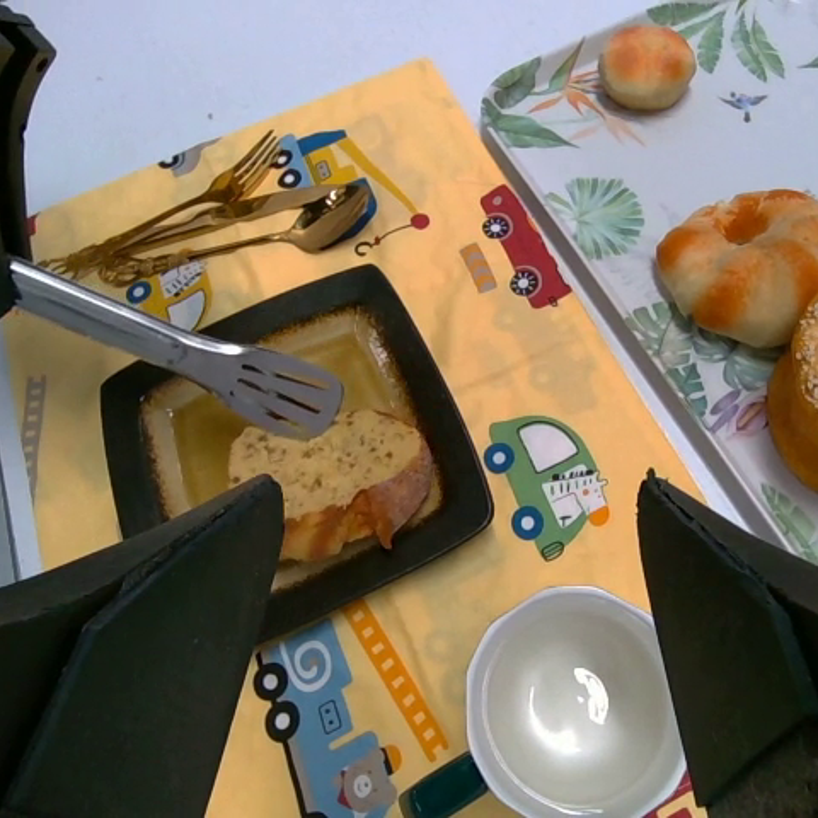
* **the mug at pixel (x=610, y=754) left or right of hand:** right
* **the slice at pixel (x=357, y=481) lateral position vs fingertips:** 64 millimeters left
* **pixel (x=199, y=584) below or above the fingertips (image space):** below
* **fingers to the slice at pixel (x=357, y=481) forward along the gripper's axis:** 117 millimeters
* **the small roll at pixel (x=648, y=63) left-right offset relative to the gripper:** 114 millimeters right
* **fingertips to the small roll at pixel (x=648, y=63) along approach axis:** 399 millimeters
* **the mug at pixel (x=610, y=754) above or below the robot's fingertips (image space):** below
